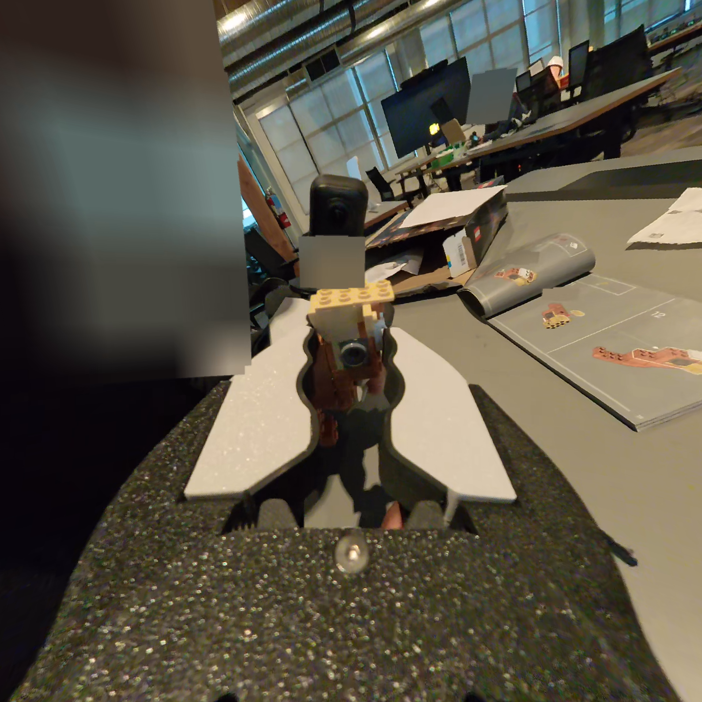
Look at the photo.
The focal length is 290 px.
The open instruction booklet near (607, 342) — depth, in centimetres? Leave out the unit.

24.9

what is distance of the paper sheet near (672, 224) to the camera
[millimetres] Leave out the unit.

333

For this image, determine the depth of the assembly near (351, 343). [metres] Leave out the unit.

0.127

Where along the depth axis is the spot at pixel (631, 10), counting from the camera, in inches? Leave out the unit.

194.9

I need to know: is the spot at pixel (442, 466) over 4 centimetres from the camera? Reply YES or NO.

YES

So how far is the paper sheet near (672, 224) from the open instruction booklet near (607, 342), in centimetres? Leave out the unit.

21.7

